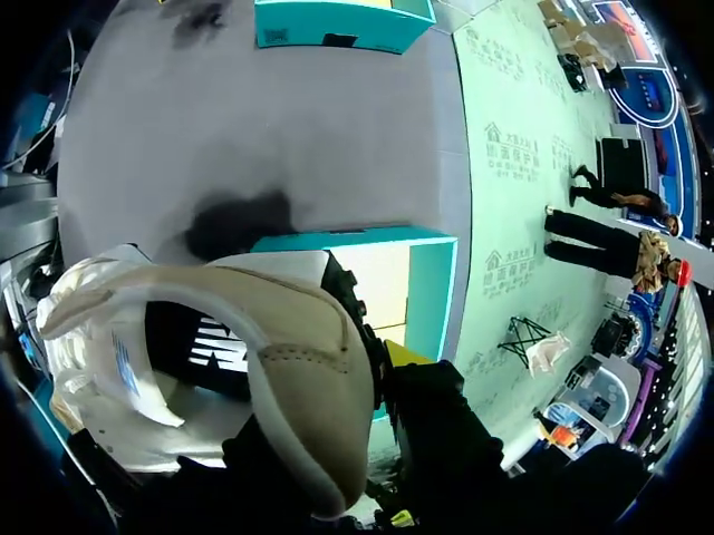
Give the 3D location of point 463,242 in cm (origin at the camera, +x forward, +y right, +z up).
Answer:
(148.9, 68.1, 9.6)

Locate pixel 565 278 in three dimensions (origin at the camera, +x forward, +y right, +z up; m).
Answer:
(2.190, 2.593, -0.275)

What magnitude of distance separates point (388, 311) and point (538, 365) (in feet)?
6.96

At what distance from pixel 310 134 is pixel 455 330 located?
5.629ft

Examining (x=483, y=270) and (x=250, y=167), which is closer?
(x=250, y=167)

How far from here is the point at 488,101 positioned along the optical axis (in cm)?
132.5

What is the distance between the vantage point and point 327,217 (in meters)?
0.42

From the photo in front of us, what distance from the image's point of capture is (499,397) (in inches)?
92.43

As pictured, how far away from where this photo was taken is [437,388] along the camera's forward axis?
0.07 meters

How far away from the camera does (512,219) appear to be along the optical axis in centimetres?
161.6

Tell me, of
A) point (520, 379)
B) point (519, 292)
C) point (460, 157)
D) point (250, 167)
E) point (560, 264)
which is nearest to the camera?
point (250, 167)

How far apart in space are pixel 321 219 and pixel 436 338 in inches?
11.81

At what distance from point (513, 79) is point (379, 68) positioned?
2064 millimetres

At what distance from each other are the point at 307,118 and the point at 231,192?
187mm

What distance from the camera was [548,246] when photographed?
185.0 centimetres

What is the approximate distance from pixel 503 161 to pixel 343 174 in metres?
1.65

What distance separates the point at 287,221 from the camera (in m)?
0.40

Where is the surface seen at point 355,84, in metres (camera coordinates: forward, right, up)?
(0.369, -0.013, 0.333)

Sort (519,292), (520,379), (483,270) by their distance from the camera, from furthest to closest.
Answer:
(520,379)
(519,292)
(483,270)

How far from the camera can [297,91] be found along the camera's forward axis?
0.34 meters

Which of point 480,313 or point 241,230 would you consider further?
point 480,313

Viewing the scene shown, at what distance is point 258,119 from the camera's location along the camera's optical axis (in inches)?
13.29

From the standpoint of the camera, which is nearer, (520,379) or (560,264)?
(560,264)
